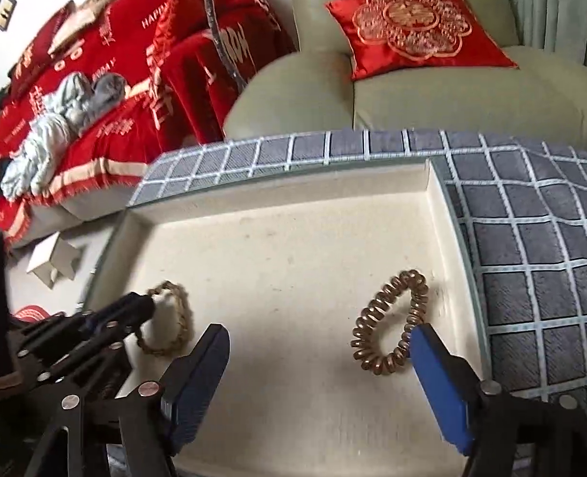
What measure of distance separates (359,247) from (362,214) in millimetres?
30

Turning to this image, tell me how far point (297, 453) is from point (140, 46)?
5.064 ft

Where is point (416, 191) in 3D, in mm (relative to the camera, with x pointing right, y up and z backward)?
(95, 38, -215)

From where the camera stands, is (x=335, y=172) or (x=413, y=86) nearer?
(x=335, y=172)

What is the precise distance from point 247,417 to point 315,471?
5.2 centimetres

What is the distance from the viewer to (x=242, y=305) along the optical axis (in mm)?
200

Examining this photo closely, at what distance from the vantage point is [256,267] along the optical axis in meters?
0.217

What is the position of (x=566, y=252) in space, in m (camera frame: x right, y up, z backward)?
(0.199, -0.008, -0.148)

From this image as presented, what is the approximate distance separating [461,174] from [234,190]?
193mm

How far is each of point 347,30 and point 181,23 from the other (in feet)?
1.629

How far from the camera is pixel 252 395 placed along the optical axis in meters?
0.160

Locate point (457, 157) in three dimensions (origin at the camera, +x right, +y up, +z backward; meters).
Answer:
(0.147, 0.075, -0.232)

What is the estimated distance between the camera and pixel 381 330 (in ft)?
0.533

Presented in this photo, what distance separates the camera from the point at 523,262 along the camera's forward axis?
0.522ft

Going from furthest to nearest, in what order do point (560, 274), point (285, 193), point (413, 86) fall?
point (413, 86) > point (285, 193) > point (560, 274)

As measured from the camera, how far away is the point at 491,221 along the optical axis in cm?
18.6

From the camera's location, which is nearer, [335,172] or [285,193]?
[335,172]

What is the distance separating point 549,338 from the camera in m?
0.124

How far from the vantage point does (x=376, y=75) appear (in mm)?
577

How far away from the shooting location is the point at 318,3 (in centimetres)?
72.5

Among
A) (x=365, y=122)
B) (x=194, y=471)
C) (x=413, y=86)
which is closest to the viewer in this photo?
(x=194, y=471)

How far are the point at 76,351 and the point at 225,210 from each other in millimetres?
171

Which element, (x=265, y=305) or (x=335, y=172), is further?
(x=335, y=172)
